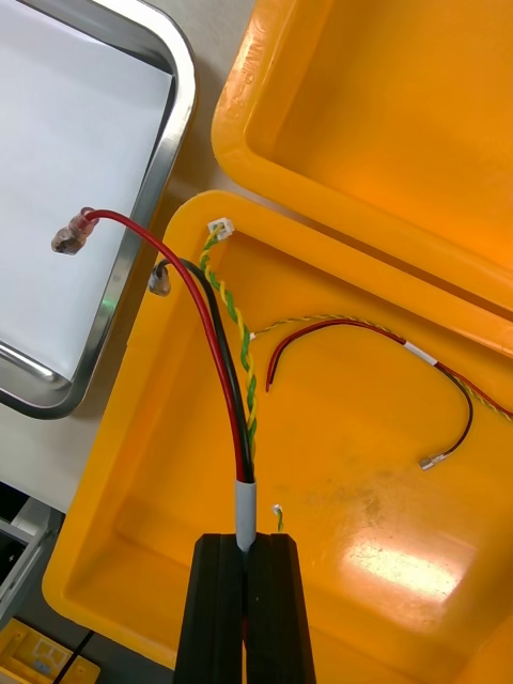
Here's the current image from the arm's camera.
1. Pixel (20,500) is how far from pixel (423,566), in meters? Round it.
0.57 m
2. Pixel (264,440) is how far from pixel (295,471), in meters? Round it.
0.03 m
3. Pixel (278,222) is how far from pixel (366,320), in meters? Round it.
0.10 m
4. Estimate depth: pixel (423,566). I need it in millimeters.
311 mm
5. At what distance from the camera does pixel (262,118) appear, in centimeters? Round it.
20 cm
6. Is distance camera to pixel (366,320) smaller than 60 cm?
yes
